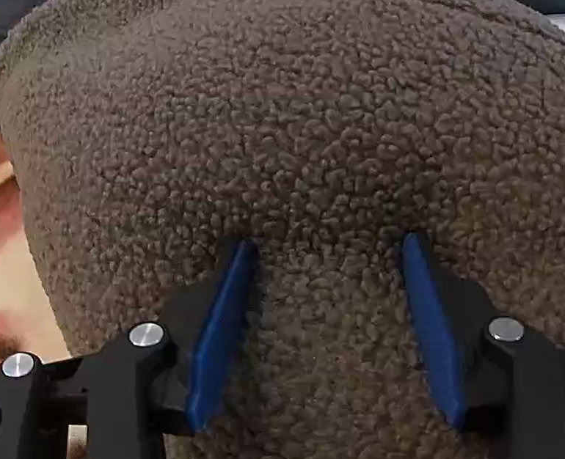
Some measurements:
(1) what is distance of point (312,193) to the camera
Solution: 4.4in
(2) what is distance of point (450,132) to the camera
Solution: 4.4in
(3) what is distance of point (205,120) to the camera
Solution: 4.7in
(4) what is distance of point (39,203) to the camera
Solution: 5.3in
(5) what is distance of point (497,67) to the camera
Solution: 4.5in
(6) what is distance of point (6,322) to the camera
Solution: 8.3in
